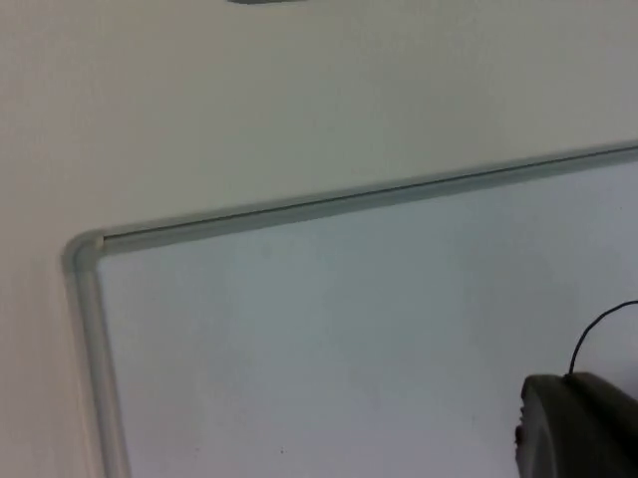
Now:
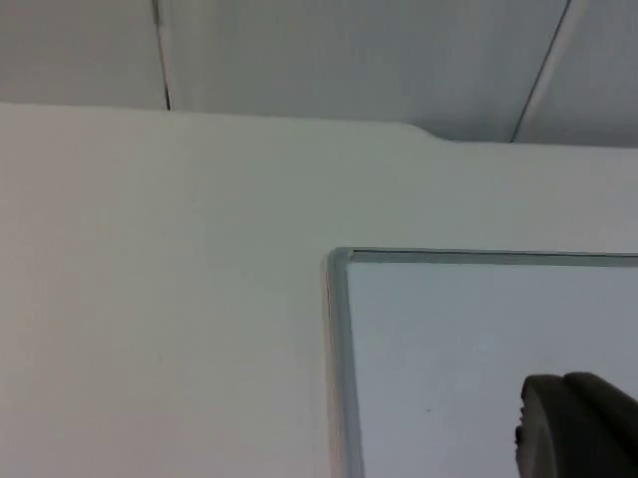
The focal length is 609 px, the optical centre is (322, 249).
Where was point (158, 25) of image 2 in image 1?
out of view
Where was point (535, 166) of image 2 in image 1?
[363, 29]
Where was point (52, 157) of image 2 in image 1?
out of view
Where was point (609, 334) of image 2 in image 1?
[473, 289]
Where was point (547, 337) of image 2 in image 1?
[395, 315]
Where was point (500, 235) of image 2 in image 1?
[323, 157]
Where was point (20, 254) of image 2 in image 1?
out of view
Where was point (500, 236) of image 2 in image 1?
[323, 159]
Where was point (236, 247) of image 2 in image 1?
out of view
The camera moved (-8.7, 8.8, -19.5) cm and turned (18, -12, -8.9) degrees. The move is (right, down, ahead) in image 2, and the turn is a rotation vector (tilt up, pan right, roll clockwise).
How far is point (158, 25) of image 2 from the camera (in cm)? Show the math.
Same point in image 1: out of view, so can't triangulate
Depth by eye ≈ 59.5 cm
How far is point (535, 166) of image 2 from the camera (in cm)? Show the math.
Same point in image 1: (363, 29)
Lens distortion: small
With the camera's turn undone = (363, 29) rotated by (-18, 12, 8.9) degrees = (508, 243)
Parallax in y = 243 - 166 = 77 px
Pixels from centre = 243 - 249 = -6 px
Depth = (focal length * move down - pixels from centre * move ahead) / parallax = (609 * 8.8 - (-6) * (-19.5)) / 77 = (5359.2 - 117) / 77 = 5242.2 / 77 = 68.1 cm
